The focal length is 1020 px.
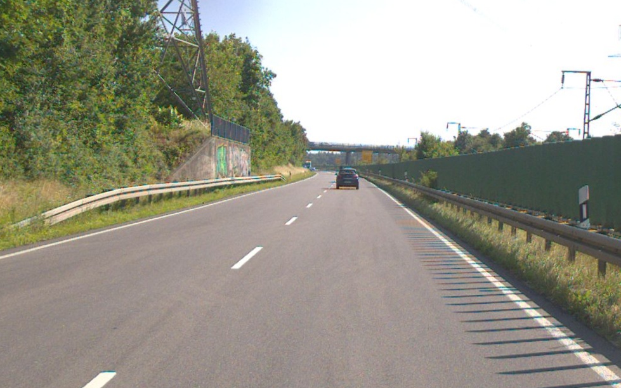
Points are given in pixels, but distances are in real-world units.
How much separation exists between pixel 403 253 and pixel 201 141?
33806 mm

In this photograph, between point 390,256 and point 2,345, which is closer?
point 2,345

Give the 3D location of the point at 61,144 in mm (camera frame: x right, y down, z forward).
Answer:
(-8371, -1597, 35168)

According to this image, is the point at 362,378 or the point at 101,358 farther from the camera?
the point at 101,358

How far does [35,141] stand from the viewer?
31672 millimetres

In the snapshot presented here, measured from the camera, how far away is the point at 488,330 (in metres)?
9.83

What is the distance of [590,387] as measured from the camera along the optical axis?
24.0ft

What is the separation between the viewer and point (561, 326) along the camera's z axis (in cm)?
1015

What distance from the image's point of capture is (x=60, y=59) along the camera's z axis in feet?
108

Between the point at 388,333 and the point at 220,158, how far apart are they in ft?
146

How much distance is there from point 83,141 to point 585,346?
31.4 m

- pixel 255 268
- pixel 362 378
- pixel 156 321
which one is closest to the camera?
pixel 362 378

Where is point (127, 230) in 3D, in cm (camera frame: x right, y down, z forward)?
(-419, 79, 2399)

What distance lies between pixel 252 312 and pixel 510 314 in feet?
9.03

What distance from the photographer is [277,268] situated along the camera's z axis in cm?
1560

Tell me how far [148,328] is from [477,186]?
19509 millimetres

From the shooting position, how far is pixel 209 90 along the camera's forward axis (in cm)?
6555

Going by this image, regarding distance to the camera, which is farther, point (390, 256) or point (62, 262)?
point (390, 256)

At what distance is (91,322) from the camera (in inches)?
401

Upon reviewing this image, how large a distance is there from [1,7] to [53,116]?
29.5 ft

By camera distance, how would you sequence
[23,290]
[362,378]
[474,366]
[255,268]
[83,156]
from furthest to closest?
1. [83,156]
2. [255,268]
3. [23,290]
4. [474,366]
5. [362,378]

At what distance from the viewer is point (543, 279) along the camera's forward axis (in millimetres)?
14143

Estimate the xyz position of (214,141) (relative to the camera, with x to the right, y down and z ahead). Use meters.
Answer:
(-4.77, -2.53, 51.79)
